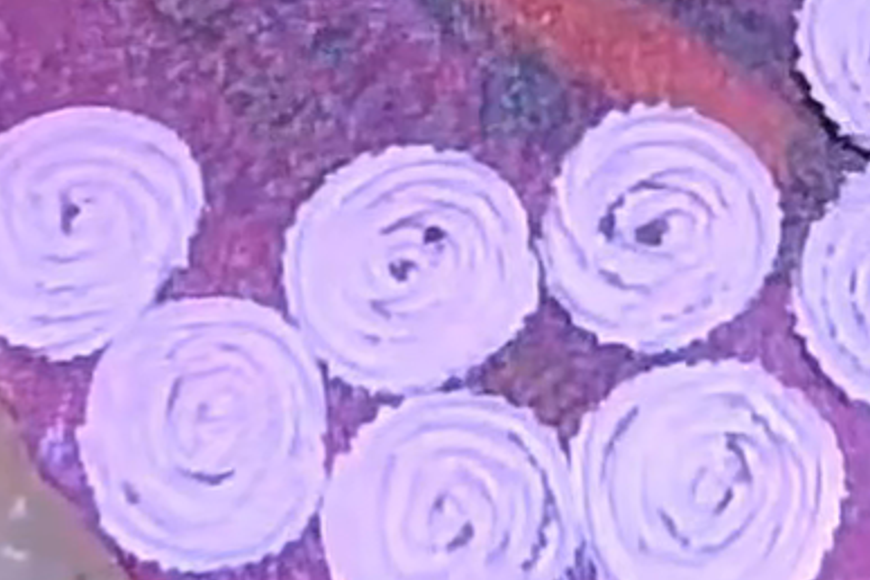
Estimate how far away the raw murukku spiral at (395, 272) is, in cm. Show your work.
Endpoints: (282, 272), (538, 272)
Actual size: about 8.2 cm
Size in the image = 538 - 282 = 256 px
Focal length: about 1590 px
Depth = focal length * actual size / size in the image = 1590 * 8.2 / 256 = 50.9 cm
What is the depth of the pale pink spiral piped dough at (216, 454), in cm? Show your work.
Endpoints: (201, 299), (201, 576)
Actual size: about 8.6 cm
Size in the image = 576 - 299 = 277 px
Depth = focal length * actual size / size in the image = 1590 * 8.6 / 277 = 49.4 cm
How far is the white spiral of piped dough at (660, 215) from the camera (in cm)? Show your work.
Endpoints: (660, 105), (660, 357)
Actual size: about 8.1 cm
Size in the image = 357 - 105 = 252 px
Depth = focal length * actual size / size in the image = 1590 * 8.1 / 252 = 51.1 cm
